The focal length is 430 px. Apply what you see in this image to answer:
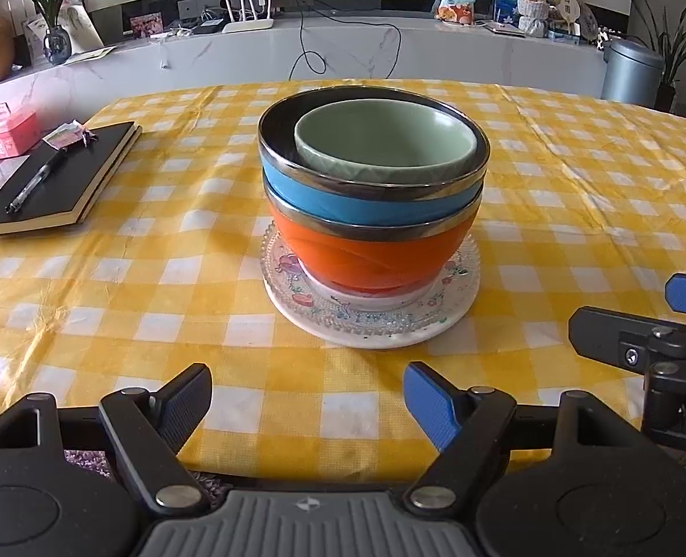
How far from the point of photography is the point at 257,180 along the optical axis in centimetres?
38.7

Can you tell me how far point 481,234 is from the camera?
1.068 feet

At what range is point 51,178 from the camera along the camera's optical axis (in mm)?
366

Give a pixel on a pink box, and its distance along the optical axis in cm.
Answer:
[5, 129], 128.8 cm

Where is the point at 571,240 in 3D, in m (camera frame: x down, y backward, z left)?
(-0.030, -0.323, -0.190)

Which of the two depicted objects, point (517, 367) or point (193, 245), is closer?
point (517, 367)

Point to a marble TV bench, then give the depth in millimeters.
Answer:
(364, 47), 1416 millimeters

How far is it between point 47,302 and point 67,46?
5.837 ft

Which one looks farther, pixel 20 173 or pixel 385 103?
pixel 20 173

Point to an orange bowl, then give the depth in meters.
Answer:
[364, 258], 0.206 meters

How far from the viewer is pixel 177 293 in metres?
0.281

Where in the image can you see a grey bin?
(631, 71)

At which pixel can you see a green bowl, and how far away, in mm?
(383,134), 243 mm

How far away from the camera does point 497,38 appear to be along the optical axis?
138.2 cm

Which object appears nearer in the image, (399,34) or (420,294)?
(420,294)

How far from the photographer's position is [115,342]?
0.809ft

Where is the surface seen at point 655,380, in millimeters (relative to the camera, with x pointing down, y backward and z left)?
(25, -82, -76)

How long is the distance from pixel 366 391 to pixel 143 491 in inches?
6.94

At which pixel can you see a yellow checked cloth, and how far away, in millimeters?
(567, 205), 359 millimeters

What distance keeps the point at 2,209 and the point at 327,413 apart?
367mm

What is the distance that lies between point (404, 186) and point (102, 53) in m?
1.775

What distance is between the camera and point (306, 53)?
56.15 inches

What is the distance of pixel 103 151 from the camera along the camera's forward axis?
1.305 ft
